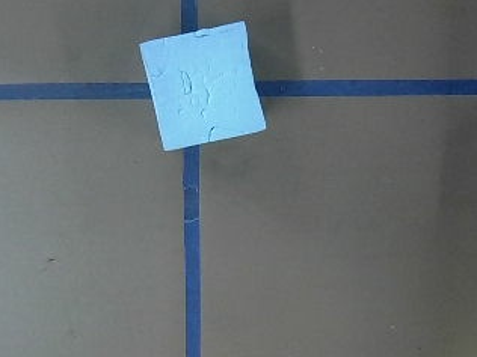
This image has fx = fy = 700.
Before I do anything, I need to know how wide the block at pixel (198,73) is. No need to be exact.
About 55mm, judging by the image.

